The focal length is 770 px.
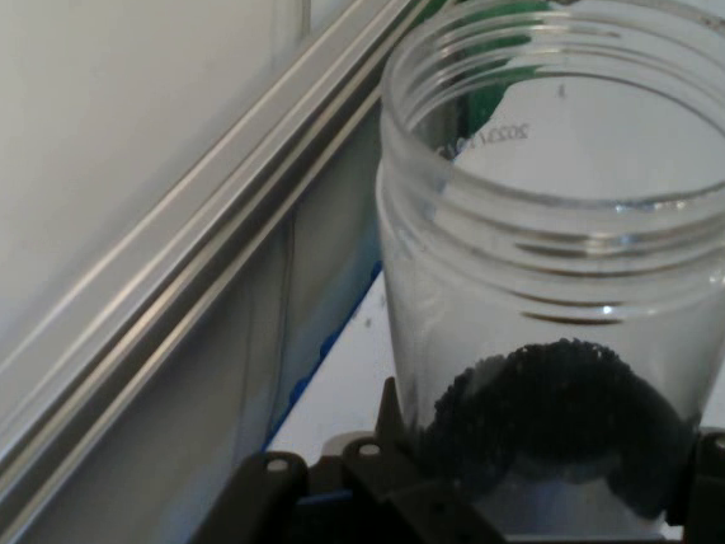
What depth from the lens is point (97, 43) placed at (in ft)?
1.578

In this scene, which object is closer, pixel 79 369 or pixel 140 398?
pixel 79 369

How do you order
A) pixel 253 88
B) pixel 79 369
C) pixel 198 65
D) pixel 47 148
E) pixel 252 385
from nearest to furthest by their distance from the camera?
pixel 79 369 < pixel 47 148 < pixel 198 65 < pixel 253 88 < pixel 252 385

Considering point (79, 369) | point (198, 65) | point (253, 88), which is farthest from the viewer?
point (253, 88)

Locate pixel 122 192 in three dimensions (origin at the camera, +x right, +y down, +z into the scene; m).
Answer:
(-0.165, -0.055, 0.534)

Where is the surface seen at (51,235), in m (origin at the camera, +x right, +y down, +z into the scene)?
(-0.194, -0.023, 0.488)

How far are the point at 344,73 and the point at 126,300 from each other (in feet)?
0.838

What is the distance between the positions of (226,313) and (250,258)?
0.130 m

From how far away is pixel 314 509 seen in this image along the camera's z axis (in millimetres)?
133

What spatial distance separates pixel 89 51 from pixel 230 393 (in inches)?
13.12

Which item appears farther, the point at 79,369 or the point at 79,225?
the point at 79,225

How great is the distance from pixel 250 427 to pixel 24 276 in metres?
0.329

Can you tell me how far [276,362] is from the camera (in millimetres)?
762

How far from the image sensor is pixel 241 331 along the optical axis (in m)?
0.683

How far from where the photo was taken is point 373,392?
0.369m

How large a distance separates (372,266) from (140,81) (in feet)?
1.446

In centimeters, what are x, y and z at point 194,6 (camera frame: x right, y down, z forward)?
(-11.9, -18.8, 55.3)

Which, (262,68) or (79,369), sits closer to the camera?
(79,369)

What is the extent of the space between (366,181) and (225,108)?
0.254 metres

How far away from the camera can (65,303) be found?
461 millimetres

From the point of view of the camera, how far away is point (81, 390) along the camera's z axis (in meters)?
0.426

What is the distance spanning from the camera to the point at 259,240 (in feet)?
1.773

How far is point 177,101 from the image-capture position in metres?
0.560
